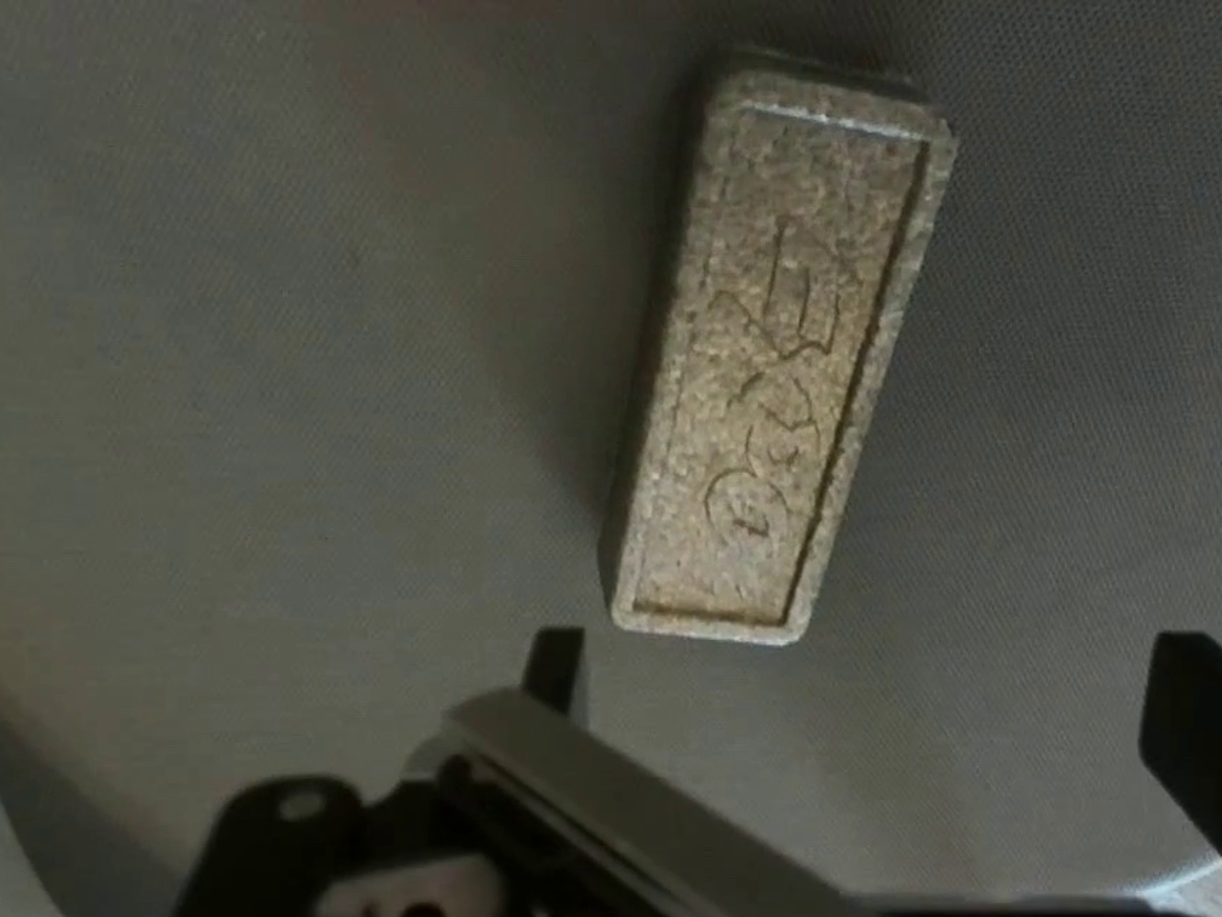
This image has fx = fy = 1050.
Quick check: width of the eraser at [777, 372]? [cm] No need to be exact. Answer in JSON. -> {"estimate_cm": 5}
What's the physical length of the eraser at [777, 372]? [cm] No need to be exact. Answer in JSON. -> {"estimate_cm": 13}
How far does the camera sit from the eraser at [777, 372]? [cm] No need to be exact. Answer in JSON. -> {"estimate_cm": 22}
